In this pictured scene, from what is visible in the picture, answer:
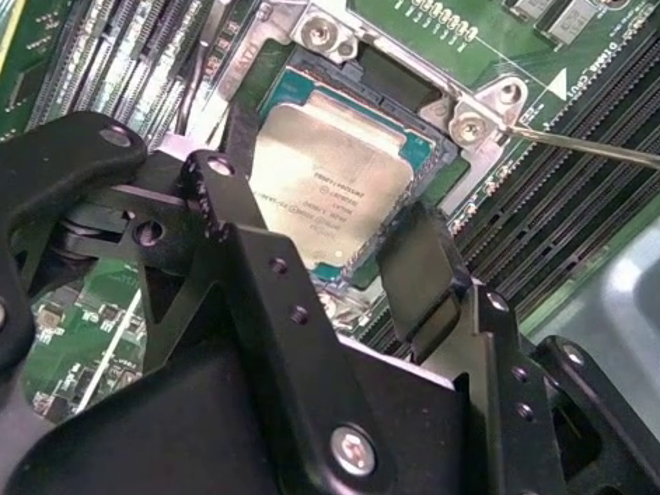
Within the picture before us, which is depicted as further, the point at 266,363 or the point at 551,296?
the point at 551,296

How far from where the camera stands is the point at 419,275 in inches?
5.44

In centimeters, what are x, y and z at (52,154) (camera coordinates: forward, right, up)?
(8.7, -4.6, 1.5)

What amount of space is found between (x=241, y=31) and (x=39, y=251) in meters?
0.07

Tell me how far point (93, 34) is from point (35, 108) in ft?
0.08

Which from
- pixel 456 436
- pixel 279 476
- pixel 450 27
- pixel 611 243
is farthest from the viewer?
pixel 611 243

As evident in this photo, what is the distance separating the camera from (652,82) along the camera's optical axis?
14.5 centimetres

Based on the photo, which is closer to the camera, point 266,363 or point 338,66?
point 266,363

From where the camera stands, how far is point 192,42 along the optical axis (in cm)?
13.5

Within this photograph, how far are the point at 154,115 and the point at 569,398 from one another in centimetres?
11.8

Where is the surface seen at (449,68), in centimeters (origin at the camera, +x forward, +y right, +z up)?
(14.2, 3.1, 4.6)

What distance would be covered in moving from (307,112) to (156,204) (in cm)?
5.2

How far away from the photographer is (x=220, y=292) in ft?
0.29

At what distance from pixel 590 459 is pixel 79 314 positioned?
154mm

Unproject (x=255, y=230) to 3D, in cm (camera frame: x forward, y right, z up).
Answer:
(9.1, -1.2, 0.3)

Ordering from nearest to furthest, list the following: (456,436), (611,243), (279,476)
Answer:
1. (279,476)
2. (456,436)
3. (611,243)

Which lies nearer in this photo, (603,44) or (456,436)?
(456,436)

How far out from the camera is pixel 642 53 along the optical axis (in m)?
0.14

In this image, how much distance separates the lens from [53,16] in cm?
11.7

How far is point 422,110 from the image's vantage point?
0.15m

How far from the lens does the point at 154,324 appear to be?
10.8 cm

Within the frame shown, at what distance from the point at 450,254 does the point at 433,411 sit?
53 mm

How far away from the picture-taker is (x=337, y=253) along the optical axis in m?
0.16
